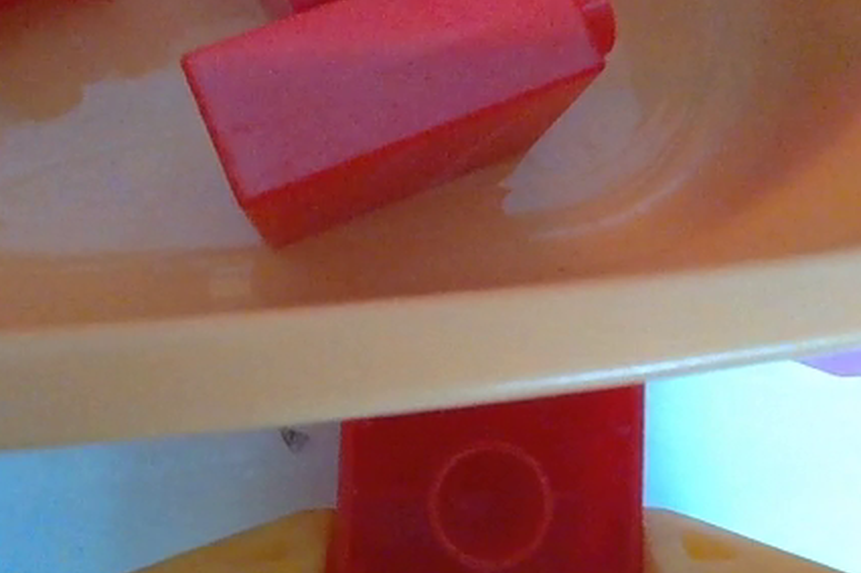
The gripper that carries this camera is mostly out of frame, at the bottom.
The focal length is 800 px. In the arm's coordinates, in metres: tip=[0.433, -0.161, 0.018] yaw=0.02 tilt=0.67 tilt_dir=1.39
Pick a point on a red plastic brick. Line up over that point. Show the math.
Red plastic brick: pixel (489, 488)
Spot straight below the gripper: (480, 551)
Gap right in the image ≈ -0.002 m
Gap up in the image ≈ 0.008 m
Image right, in the arm's axes = (cos(yaw), sin(yaw)) = (cos(0.02), sin(0.02)) = (1.000, 0.020)
Image up, in the arm's axes = (-sin(yaw), cos(yaw)) = (-0.020, 1.000)
Move = gap right * image right + gap up * image up = -0.002 * (1.000, 0.020) + 0.008 * (-0.020, 1.000) = (-0.002, 0.008) m
New position = tip + move = (0.433, -0.161) + (-0.002, 0.008) = (0.431, -0.153) m
Distance to move = sqrt((-0.002)^2 + 0.008^2) = 0.008 m
Lined up before the move (within 0.02 m)? 0.008 < 0.02, so yes
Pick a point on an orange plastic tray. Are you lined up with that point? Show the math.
Orange plastic tray: pixel (432, 347)
Spot straight below the gripper: (480, 551)
Gap right in the image ≈ -0.012 m
Gap up in the image ≈ 0.019 m
Image right, in the arm's axes = (cos(yaw), sin(yaw)) = (cos(0.02), sin(0.02)) = (1.000, 0.020)
Image up, in the arm's axes = (-sin(yaw), cos(yaw)) = (-0.020, 1.000)
Move = gap right * image right + gap up * image up = -0.012 * (1.000, 0.020) + 0.019 * (-0.020, 1.000) = (-0.012, 0.019) m
New position = tip + move = (0.433, -0.161) + (-0.012, 0.019) = (0.421, -0.142) m
Distance to move = sqrt((-0.012)^2 + 0.019^2) = 0.022 m
Lined up (within 0.02 m)? 0.022 >= 0.02, so no
